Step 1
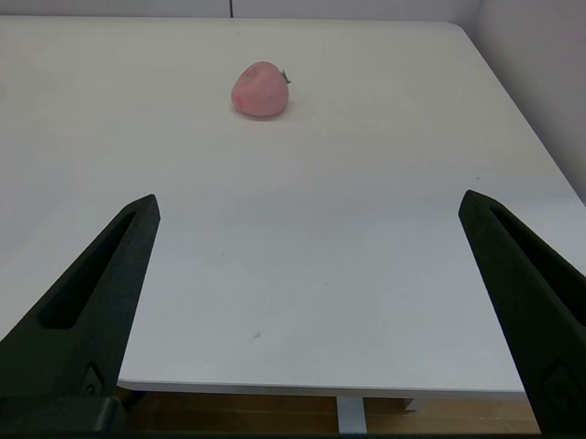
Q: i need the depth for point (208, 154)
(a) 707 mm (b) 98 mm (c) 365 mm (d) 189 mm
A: (c) 365 mm
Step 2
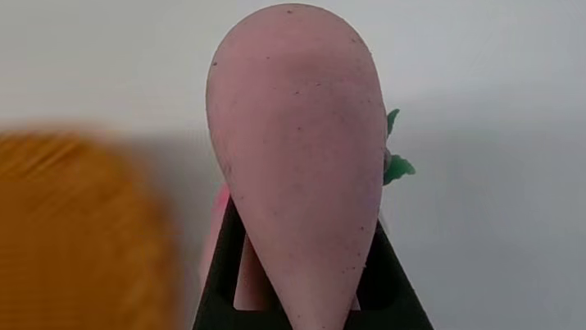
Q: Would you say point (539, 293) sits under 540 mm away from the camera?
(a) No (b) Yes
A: (b) Yes
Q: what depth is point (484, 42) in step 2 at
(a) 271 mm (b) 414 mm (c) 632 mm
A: (a) 271 mm
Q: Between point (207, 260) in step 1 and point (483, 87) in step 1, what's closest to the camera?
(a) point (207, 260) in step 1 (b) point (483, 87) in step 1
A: (a) point (207, 260) in step 1
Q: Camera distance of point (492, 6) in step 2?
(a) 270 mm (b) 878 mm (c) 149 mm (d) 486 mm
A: (a) 270 mm
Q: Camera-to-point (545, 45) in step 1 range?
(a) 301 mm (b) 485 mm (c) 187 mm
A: (b) 485 mm
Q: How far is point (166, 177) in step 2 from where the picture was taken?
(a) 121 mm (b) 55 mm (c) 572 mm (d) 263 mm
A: (d) 263 mm
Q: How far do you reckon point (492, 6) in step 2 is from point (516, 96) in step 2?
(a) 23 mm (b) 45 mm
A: (b) 45 mm
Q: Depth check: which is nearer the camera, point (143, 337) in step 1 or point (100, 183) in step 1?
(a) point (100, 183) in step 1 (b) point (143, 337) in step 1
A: (b) point (143, 337) in step 1
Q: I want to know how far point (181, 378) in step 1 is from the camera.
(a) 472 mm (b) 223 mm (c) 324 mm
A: (b) 223 mm
